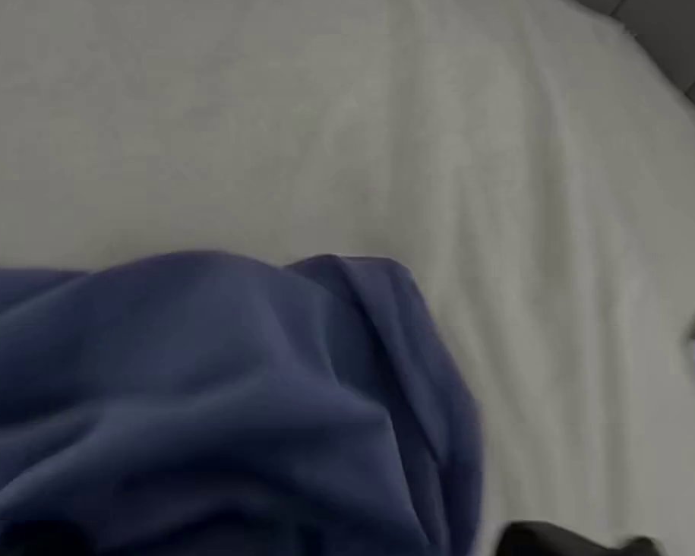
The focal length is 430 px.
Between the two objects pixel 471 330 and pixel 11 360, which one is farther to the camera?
pixel 471 330

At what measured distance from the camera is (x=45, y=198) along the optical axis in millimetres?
124

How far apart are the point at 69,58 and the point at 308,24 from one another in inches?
5.86

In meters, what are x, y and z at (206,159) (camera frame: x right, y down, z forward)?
(-0.054, -0.048, 0.161)

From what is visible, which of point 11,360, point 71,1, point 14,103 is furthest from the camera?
point 71,1

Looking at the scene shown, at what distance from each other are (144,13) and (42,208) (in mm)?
149

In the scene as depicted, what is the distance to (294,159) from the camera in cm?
18.0

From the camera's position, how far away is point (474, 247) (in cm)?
20.0

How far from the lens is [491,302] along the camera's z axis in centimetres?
18.9

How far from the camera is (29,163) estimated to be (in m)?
0.127

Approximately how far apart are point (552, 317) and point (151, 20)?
26.3 centimetres

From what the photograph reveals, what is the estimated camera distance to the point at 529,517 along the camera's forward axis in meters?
0.149

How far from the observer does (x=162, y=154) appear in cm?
15.4

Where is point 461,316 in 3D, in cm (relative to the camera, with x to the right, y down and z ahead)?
(4.8, 1.5, 17.9)

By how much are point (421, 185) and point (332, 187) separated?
0.162ft

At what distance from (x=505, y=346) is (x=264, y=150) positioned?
0.438 feet

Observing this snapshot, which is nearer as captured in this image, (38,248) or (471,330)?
(38,248)

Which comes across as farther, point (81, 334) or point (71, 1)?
point (71, 1)

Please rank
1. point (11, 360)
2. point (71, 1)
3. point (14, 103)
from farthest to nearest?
point (71, 1)
point (14, 103)
point (11, 360)

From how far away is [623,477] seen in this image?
0.185m

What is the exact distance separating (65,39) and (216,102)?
0.305ft

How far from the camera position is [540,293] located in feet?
0.675

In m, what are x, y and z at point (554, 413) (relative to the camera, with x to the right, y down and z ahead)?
(0.097, 0.059, 0.179)
